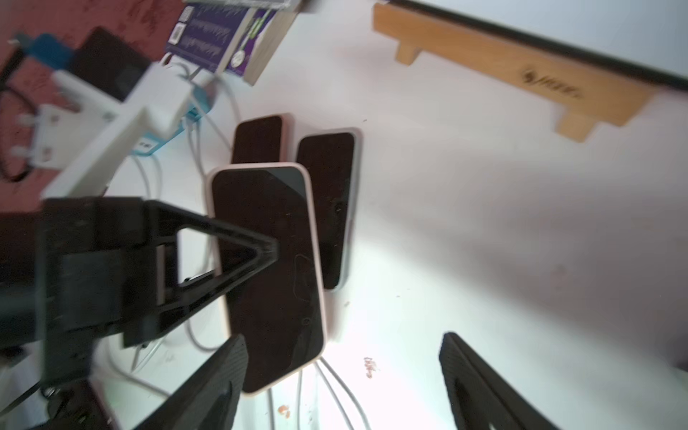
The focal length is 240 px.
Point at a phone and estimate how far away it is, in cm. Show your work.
Pixel: (259, 196)
Edge pixels: (255, 163), (284, 377)
Size in the image = sqrt((284 - 255)^2 + (377 - 163)^2) = 216 px
Real size: about 15.2 cm
Distance = focal length * real size / size in the image = 240 * 15.2 / 216 = 16.9 cm
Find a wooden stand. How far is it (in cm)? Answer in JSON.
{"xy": [600, 96], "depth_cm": 13.0}
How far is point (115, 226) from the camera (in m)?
0.11
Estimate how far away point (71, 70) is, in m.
0.12
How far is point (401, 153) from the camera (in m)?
0.23
